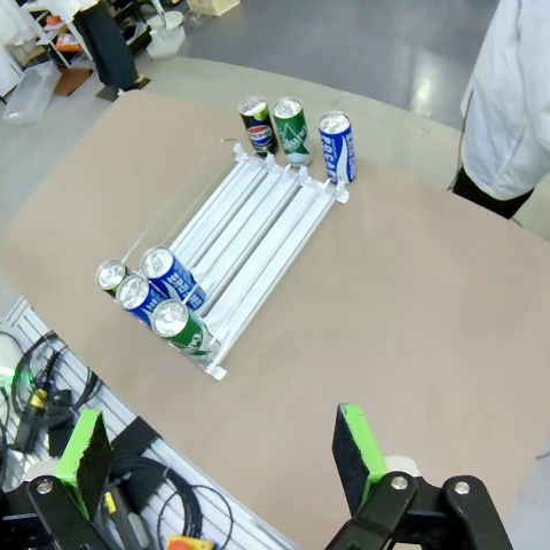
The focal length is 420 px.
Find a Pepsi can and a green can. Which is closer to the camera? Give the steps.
Pepsi can: at (136, 295), depth ≈ 56.4 cm
Green can: at (290, 119), depth ≈ 64.5 cm
Compare the depths: 56.4 < 64.5
Closer: Pepsi can
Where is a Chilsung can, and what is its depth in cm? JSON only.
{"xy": [336, 131], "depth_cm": 60.0}
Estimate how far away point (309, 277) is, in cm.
65.3
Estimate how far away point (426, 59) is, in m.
1.98
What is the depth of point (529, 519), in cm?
98.0
